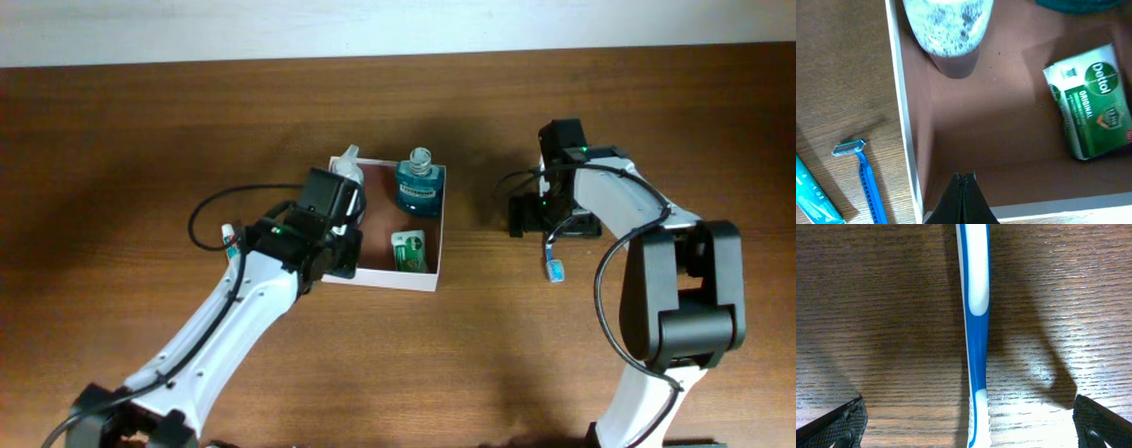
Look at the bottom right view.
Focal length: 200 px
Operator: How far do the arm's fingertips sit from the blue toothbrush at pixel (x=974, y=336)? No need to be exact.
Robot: It measures 4 centimetres.
